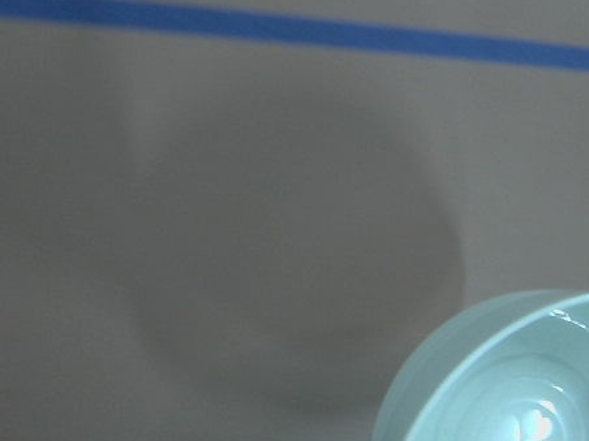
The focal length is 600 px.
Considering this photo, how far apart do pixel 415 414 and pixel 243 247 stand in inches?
3.49

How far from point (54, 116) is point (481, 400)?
16.7 centimetres

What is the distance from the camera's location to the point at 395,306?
23.5 centimetres

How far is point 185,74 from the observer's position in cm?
20.4

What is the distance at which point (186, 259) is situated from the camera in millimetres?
216

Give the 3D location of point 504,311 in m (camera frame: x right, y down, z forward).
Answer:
(0.062, 0.027, 0.175)

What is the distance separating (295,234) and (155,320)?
0.057 m

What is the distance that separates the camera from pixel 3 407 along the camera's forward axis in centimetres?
21.3

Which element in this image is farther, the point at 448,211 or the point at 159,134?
the point at 448,211

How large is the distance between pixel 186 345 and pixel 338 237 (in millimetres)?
67

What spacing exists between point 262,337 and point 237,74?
0.096m

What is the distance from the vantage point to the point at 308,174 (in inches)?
8.60

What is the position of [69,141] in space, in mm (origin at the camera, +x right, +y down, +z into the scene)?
(-73, -26, 201)

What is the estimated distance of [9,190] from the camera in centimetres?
20.1

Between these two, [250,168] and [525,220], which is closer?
[250,168]

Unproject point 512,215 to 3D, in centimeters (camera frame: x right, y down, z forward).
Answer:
(8.7, -0.2, 23.8)

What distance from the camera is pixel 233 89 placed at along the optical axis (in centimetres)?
20.8

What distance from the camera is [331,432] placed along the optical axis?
0.784 ft

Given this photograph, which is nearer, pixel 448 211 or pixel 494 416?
pixel 494 416

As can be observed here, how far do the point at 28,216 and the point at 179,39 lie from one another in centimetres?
7.6

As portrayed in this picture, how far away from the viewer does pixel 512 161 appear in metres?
0.233
